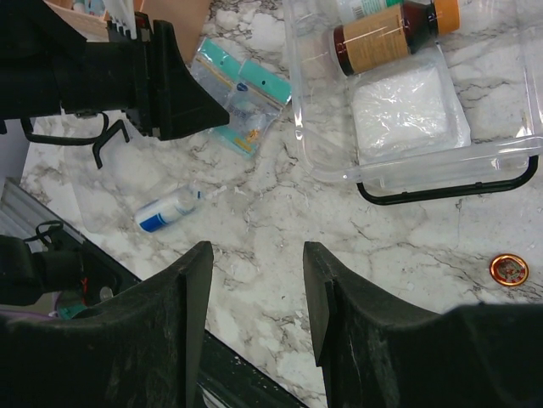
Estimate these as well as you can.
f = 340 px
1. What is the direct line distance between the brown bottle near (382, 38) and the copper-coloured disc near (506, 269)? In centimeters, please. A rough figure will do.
Approximately 21 centimeters
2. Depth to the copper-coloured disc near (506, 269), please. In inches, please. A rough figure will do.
Approximately 10 inches
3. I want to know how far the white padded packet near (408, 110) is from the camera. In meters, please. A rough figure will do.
Approximately 0.29 meters
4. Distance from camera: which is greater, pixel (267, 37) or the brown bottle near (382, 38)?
Pixel (267, 37)
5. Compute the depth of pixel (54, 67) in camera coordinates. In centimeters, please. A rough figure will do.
Approximately 24 centimeters
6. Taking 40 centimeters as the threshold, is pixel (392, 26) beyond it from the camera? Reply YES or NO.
NO
